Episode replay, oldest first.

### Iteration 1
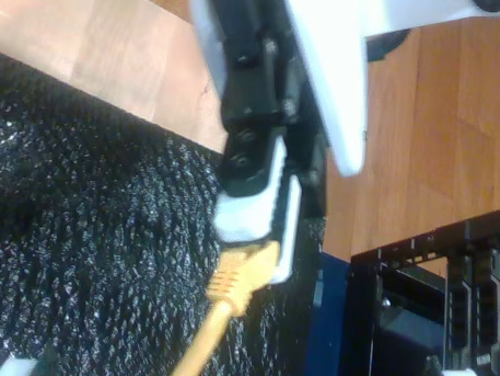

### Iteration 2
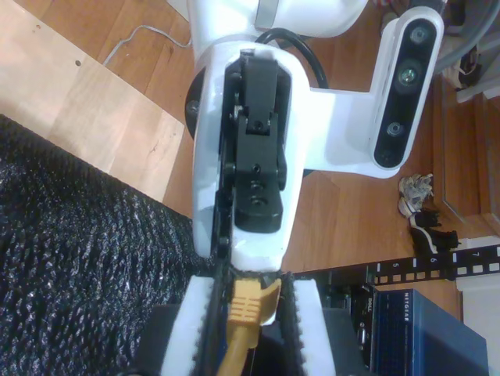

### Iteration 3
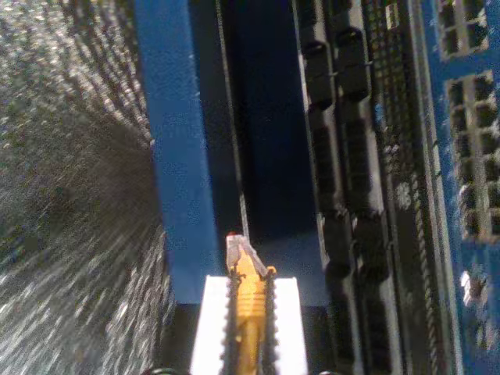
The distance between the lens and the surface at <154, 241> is 36.8 cm.
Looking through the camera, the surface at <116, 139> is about 35.0 cm away.
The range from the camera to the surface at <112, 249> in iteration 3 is 34.3 cm.
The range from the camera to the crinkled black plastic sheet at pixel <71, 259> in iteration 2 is 47.7 cm.
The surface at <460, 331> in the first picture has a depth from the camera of 54.5 cm.
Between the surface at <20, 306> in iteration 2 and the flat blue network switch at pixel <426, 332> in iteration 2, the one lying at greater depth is the flat blue network switch at pixel <426, 332> in iteration 2.
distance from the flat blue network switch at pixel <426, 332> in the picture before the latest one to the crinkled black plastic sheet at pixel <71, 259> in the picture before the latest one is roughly 37.9 cm
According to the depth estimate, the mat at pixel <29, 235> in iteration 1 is 48.0 cm from the camera.
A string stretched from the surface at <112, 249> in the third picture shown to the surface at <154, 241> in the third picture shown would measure 3.5 cm.
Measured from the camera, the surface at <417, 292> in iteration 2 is 52.4 cm away.
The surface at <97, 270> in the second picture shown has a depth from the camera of 49.6 cm.
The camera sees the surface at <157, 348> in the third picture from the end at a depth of 51.6 cm.
